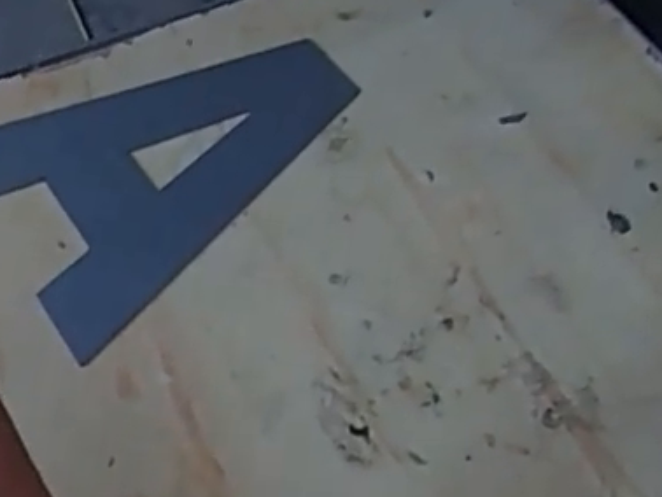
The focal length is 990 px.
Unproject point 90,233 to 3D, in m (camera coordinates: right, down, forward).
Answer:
(-0.152, -0.009, 0.619)

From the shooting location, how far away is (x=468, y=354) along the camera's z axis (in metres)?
0.55

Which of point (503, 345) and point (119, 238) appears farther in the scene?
point (119, 238)

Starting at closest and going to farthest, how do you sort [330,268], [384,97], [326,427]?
[326,427] → [330,268] → [384,97]

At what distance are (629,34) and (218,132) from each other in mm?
295

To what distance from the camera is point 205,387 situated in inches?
21.62

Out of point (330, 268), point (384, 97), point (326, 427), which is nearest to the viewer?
point (326, 427)

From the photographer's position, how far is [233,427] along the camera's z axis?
537mm

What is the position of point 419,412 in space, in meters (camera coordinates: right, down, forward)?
(0.047, 0.087, 0.538)

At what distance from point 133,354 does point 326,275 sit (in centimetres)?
12.1

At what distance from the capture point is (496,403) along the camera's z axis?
53.9 cm

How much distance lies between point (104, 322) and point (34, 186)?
0.12 metres

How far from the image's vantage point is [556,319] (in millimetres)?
563

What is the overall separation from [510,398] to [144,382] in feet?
0.66

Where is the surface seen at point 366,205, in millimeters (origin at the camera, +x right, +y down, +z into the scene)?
(22, -27, 617)

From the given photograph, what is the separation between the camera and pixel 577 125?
0.63 meters

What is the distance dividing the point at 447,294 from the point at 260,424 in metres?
0.13

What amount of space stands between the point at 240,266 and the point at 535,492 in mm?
211

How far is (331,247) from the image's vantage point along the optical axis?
60.2cm

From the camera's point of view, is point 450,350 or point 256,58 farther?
point 256,58

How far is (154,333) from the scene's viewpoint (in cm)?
57.1

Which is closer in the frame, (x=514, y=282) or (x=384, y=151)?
(x=514, y=282)

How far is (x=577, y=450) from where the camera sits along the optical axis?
0.52m
